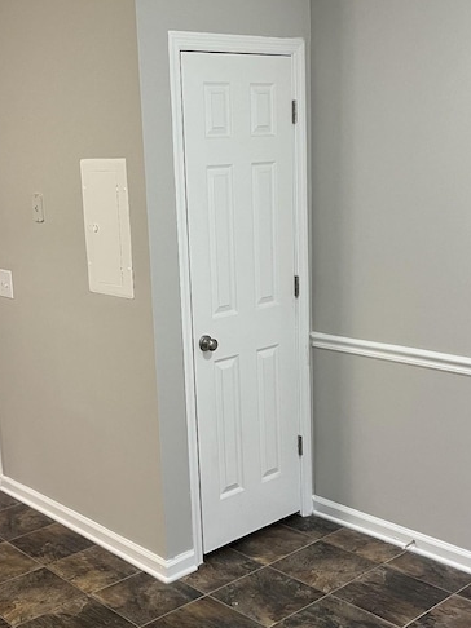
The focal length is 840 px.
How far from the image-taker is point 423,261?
325 cm

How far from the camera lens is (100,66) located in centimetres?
305

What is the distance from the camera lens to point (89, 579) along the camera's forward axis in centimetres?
330

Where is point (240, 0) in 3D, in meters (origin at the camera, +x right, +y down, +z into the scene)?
(0.01, -1.18, 3.18)

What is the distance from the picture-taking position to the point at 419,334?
3307 millimetres

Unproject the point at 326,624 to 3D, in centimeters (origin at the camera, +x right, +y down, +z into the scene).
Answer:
(32, 110, 296)

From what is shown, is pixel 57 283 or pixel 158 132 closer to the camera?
pixel 158 132

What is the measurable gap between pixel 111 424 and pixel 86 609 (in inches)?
28.6

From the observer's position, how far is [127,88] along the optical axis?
2.97 m

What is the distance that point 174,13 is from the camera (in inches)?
117

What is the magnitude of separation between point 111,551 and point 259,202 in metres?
1.59

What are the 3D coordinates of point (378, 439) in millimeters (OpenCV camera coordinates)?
(595, 528, 3534)

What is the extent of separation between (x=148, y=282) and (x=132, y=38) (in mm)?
854

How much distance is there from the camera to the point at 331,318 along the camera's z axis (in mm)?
3624

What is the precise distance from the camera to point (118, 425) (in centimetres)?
337

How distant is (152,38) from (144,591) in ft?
6.73

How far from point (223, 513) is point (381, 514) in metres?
0.68

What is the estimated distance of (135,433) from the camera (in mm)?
3294

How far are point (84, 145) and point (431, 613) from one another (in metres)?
2.15
